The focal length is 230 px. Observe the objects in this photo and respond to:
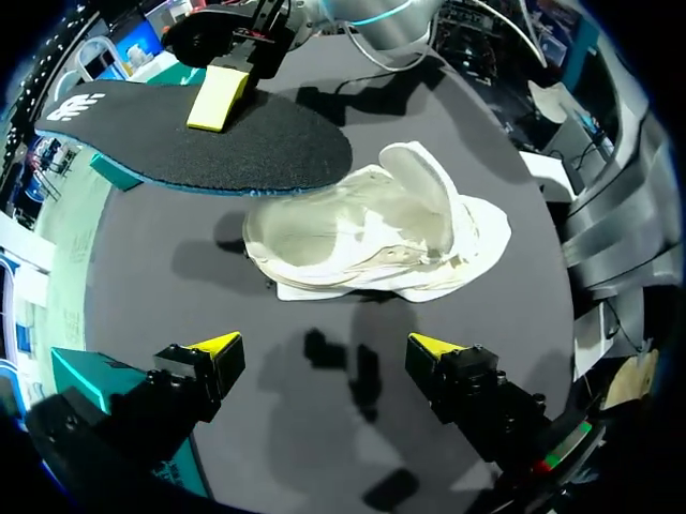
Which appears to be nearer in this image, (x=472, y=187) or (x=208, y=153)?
(x=208, y=153)

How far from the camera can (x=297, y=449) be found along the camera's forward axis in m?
0.198

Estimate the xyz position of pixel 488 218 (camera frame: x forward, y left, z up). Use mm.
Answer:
(202, -164, 40)

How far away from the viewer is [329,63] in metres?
0.435

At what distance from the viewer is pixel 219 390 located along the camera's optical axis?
2.78 inches

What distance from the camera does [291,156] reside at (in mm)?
114

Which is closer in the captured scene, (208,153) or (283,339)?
(208,153)

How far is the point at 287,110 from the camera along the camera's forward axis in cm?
12.4

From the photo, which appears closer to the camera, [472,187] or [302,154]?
[302,154]

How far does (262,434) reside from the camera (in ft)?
0.677

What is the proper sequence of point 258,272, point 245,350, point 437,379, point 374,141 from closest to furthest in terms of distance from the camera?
point 437,379 < point 245,350 < point 258,272 < point 374,141

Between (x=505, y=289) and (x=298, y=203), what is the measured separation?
0.897 ft

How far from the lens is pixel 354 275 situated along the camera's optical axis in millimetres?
175

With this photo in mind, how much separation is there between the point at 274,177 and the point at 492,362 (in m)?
0.126

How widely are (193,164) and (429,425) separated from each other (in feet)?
1.054

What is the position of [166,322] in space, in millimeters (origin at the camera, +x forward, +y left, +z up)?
(260, 253, -100)

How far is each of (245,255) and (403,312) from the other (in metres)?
0.206

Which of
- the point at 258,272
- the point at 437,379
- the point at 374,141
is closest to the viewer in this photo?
the point at 437,379

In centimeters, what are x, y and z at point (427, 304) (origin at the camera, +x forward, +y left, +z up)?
(24.2, -10.5, -5.6)

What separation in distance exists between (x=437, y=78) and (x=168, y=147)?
597 millimetres

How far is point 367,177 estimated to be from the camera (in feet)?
0.586

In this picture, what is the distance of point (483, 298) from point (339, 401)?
0.695 ft

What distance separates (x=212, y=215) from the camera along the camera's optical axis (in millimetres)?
307
